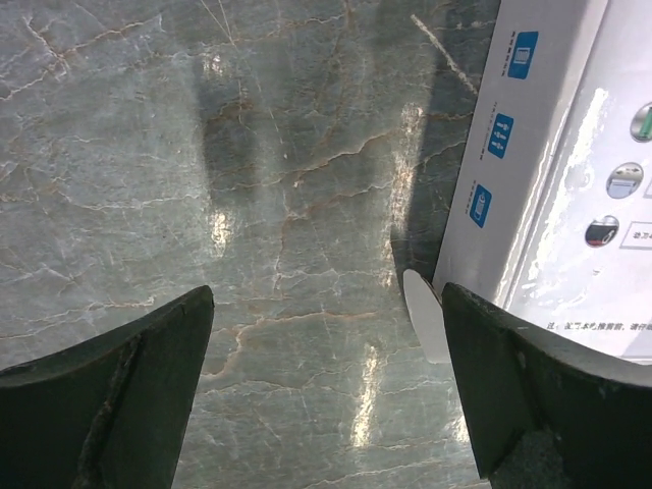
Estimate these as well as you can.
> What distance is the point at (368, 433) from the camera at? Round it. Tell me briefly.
Maybe 0.28 meters.
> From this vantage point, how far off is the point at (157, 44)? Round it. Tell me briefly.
Around 0.16 meters.
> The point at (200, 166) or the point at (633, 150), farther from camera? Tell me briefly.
The point at (200, 166).
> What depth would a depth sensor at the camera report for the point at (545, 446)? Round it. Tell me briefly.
The camera is 0.08 meters from the point at (545, 446).
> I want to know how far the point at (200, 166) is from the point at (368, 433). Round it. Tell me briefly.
roughly 0.21 meters
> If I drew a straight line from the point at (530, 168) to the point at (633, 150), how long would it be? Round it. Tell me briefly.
Approximately 0.03 meters.
